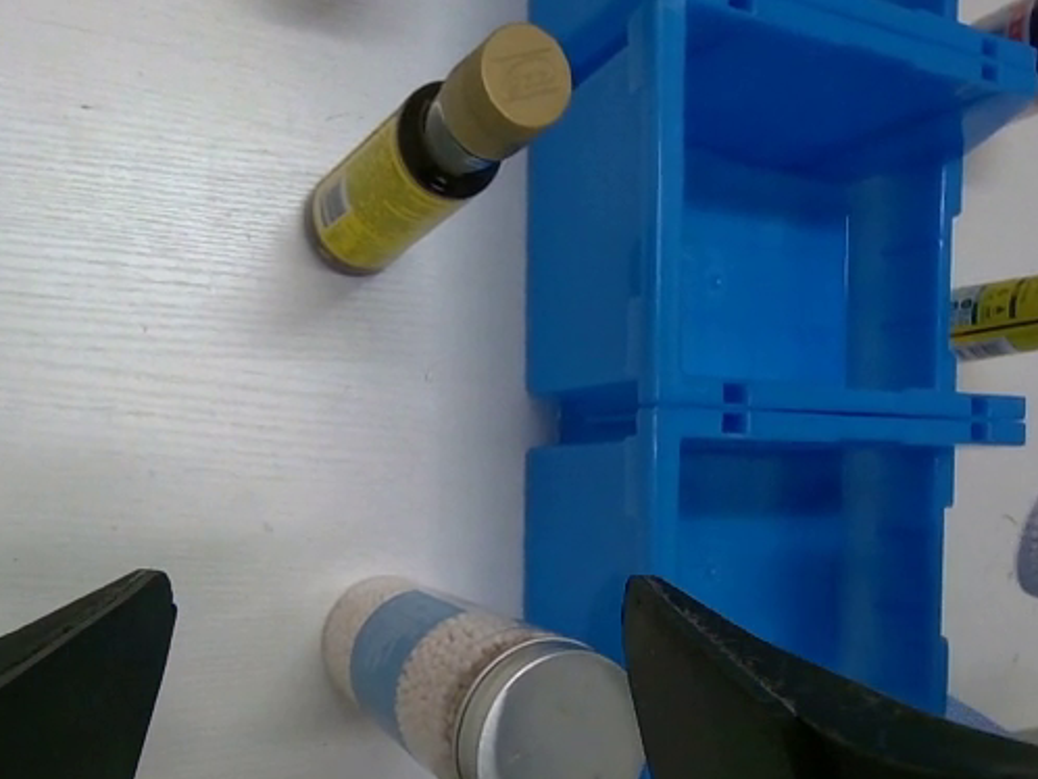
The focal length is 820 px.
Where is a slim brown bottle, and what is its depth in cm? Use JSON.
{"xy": [434, 153], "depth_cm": 24.2}
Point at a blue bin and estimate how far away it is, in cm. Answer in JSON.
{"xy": [745, 180], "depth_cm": 42.7}
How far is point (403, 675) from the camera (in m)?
0.269
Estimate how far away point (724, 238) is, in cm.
42.5
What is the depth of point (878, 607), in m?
0.447
